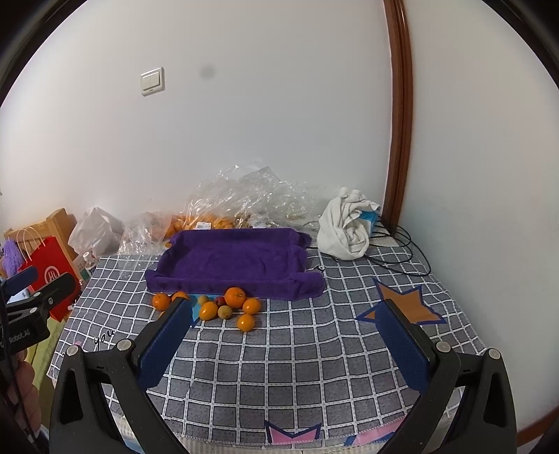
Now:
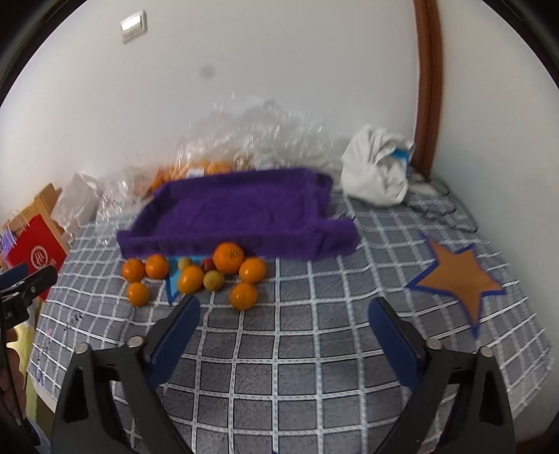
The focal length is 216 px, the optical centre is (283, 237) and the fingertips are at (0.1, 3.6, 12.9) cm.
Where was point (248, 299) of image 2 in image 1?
[249, 325]
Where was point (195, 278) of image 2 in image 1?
[212, 310]
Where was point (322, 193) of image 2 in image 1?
[301, 252]
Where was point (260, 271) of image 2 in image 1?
[256, 306]
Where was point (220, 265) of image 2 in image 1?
[229, 302]
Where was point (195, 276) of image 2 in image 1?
[212, 308]
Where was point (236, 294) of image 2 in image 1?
[241, 321]
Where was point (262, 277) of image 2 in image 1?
[257, 310]
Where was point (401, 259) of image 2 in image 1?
[355, 299]
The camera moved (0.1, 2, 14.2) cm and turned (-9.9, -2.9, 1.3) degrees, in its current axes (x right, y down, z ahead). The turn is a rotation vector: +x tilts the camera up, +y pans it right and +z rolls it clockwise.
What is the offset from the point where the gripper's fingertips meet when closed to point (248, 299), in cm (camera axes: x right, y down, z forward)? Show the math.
Same point in image 1: (249, 325)
Lens distortion: too large to triangulate
Depth by eye: about 23.6 cm
Right of the camera: about -4.0 cm
Down from the camera: about 7.1 cm
Offset = (right, down, depth) - fingertips = (-4.0, 7.1, 23.6) - (0.1, 3.6, 12.9) = (-4.1, 3.5, 10.7) cm
Between the fingers? no
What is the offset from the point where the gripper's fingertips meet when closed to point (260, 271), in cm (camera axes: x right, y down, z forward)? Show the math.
Same point in image 1: (256, 306)
Lens distortion: small
Without the rotation = (256, 306) rotated by (9.9, 2.9, -1.3) degrees = (269, 267)
Shift in x = 269 - 260 = 9 px, too small to triangulate
Depth by eye: about 26.4 cm
Right of the camera = (x - centre x) * depth / focal length = (260 - 283) * 26.4 / 216 = -2.8 cm
Down from the camera = (y - centre y) * depth / focal length = (271 - 237) * 26.4 / 216 = 4.2 cm
Offset = (right, down, depth) - fingertips = (-2.8, 4.2, 26.4) - (0.1, 3.6, 12.9) = (-2.9, 0.6, 13.5) cm
Between the fingers? no
